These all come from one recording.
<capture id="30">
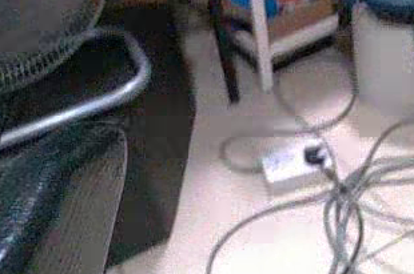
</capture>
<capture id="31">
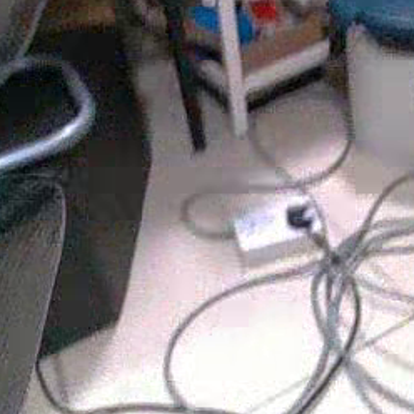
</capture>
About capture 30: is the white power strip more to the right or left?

right

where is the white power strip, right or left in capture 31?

right

